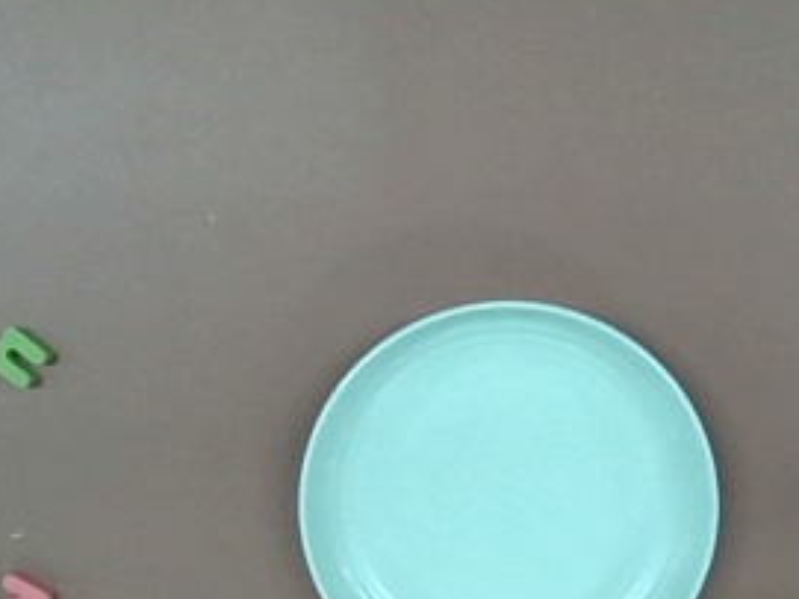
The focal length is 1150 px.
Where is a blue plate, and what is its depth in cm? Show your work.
Location: (511, 476)
Edges: (302, 506), (717, 506)
Size in the image = 717 - 302 = 415 px
True size ≈ 19.8 cm
Depth = focal length * true size / size in the image = 1150 * 19.8 / 415 = 54.9 cm
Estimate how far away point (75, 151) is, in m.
0.546
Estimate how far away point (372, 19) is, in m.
0.531
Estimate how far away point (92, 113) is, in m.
0.542
